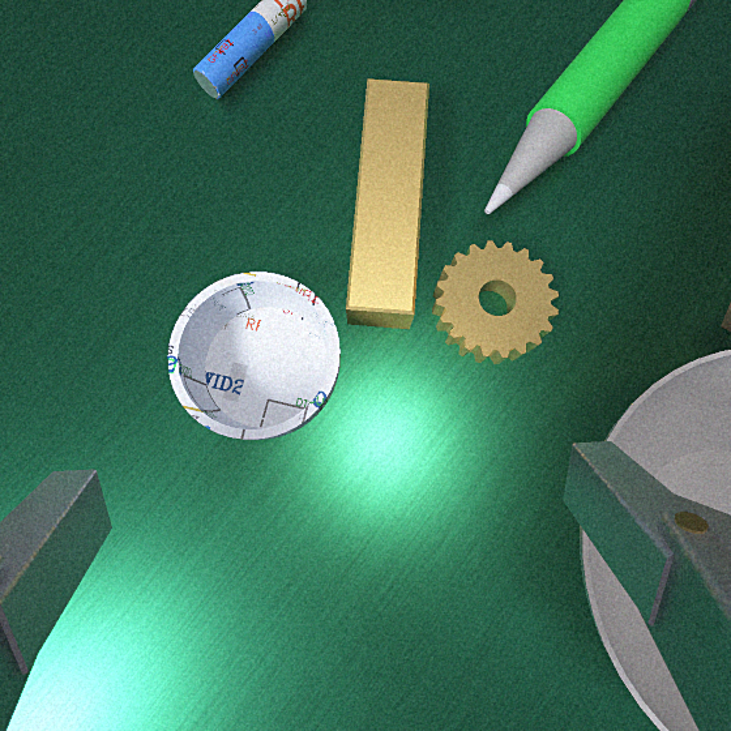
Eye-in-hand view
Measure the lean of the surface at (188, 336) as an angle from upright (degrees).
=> about 3°
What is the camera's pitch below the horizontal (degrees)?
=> about 79°
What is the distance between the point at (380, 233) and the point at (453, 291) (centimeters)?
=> about 2.6 centimeters
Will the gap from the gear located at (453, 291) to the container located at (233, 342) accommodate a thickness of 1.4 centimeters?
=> yes
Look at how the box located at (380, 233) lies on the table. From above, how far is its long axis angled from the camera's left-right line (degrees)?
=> about 85°
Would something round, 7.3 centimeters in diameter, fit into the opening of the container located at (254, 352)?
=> no
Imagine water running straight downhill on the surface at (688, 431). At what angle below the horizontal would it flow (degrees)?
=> about 36°
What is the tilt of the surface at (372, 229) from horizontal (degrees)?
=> about 0°
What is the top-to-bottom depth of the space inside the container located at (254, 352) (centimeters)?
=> about 1.7 centimeters
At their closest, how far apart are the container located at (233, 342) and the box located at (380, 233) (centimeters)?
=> about 0.5 centimeters
